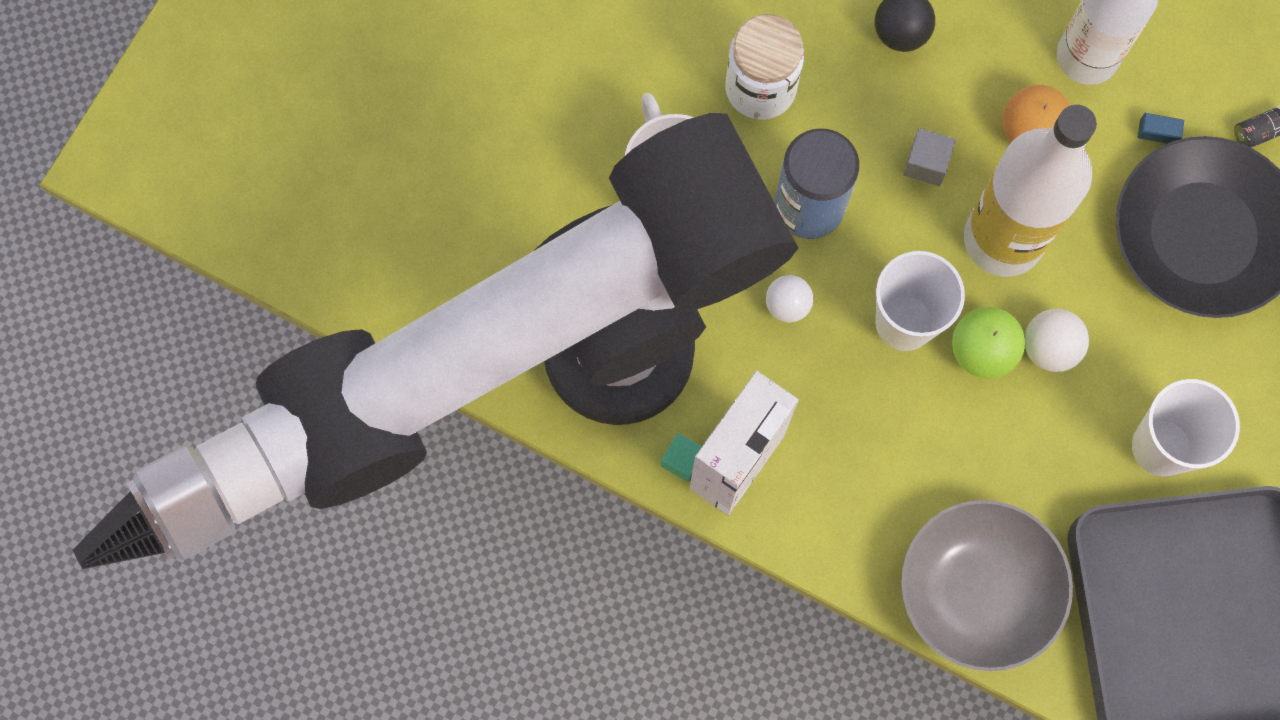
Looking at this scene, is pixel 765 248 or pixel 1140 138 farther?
pixel 1140 138

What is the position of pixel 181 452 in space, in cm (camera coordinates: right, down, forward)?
(-36.8, 7.4, 156.5)

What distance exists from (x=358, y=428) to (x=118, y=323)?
126.0 centimetres

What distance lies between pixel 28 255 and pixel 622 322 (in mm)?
1484

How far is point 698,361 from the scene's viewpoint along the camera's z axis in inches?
69.86

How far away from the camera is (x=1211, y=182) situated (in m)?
1.81

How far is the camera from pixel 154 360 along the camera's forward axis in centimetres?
270.4

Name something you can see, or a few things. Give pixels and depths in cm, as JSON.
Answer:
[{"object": "bowl", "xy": [987, 585], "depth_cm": 172.4}, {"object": "can", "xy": [816, 182], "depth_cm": 168.7}]

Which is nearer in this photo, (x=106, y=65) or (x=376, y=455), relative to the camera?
(x=376, y=455)

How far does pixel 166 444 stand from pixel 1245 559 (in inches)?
59.81

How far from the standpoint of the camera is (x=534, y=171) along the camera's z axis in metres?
1.82

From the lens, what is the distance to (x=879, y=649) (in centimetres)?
261.6

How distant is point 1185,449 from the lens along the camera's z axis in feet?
5.75

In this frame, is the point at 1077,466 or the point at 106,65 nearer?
the point at 1077,466

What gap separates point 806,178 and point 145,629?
52.63 inches

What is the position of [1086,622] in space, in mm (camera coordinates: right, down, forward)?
(390, 229, 1701)

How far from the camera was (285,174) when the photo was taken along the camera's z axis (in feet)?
5.95

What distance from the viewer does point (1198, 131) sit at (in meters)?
1.83
